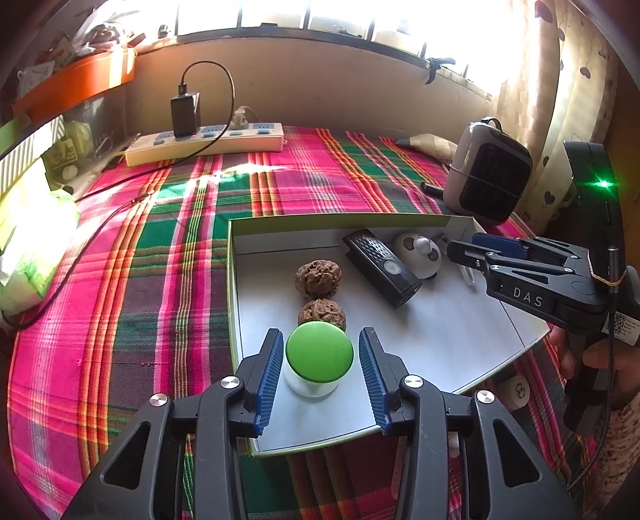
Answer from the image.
To get to the plaid cloth at (136, 325) in this view, which way must the black remote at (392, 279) slide, left or right?
[A] right [B] left
=> [B]
In terms of distance from the camera, is the black remote closer or farther than the power strip?
[A] closer [B] farther
=> [A]
Is the black remote broader than 0.01 metres?
[A] No [B] Yes
=> [B]
To bring the power strip to the black remote, should the robot move it toward the left or the right side of the image?
[A] right [B] left
=> [A]
Direction in the image for moving the plaid cloth at (136, 325) to the power strip? Pick up or down.
[A] up [B] down
=> [A]
Which way does the black remote have to go in the picture to reach the power strip? Up or down?
[A] down [B] up
=> [B]
